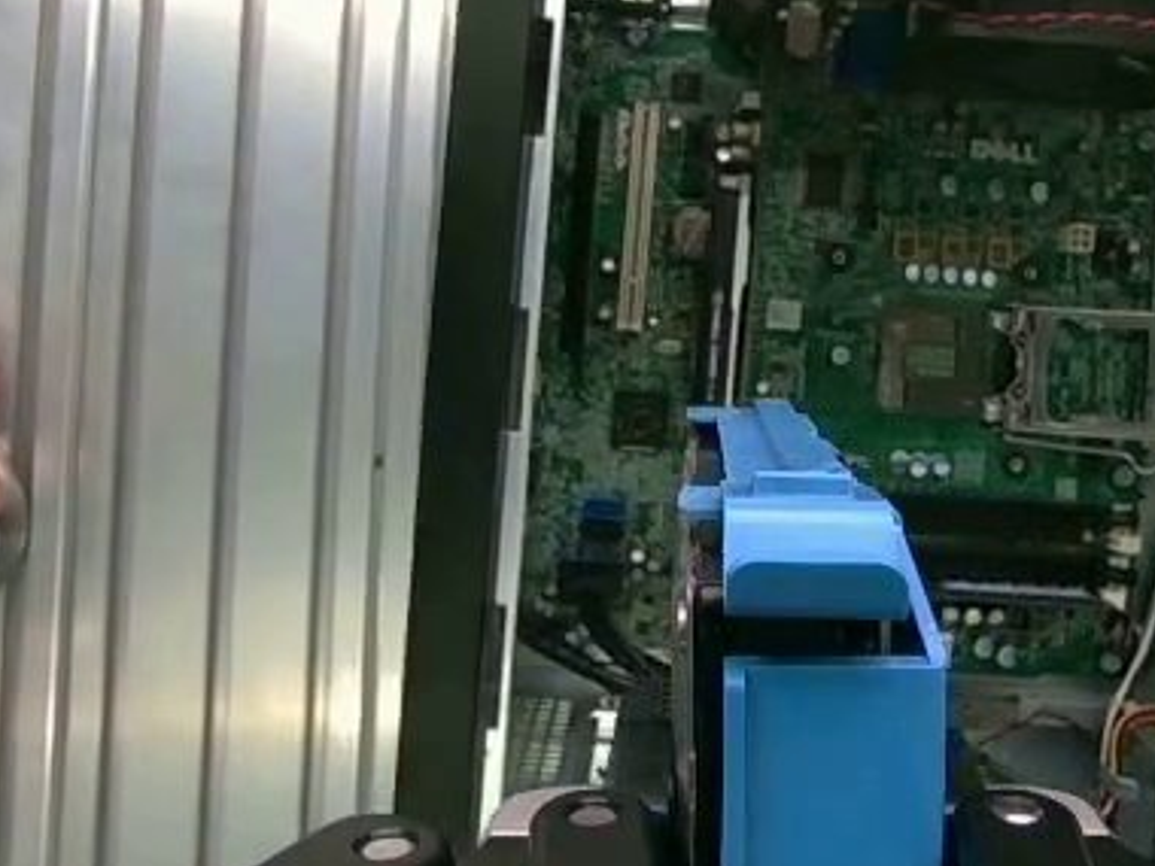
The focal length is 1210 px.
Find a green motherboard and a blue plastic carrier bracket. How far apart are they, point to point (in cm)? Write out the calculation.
Green motherboard: pixel (925, 268), depth ≈ 46.6 cm
Blue plastic carrier bracket: pixel (837, 657), depth ≈ 11.3 cm
Offset across the image ≈ 8.1 cm
Depth offset = 46.6 - 11.3 = 35.3 cm
Total distance = √(offset across the image² + depth offset²) = √(8.1² + 35.3²) = 36.2 cm
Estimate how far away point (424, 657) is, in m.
0.301
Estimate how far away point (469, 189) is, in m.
0.305
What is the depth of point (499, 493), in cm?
30.7
